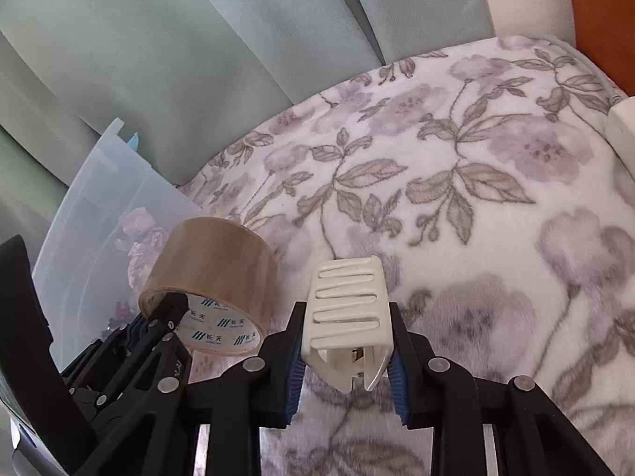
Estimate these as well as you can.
Tell me how wide the cream plastic clip is. Report lengths in centimeters. Answer in JSON.
=> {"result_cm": 3.1}
Say the depth of the brown tape roll. Report lengths in centimeters. Answer in JSON.
=> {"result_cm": 14.5}
Quick check: how far is the grey floral blanket at (468, 166) from the brown tape roll at (213, 260) (centimeters)? Answer in JSON.
=> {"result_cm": 16.5}
Of the grey floral blanket and the cream plastic clip, which one is farther from the camera? Answer in JSON.
=> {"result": "grey floral blanket"}
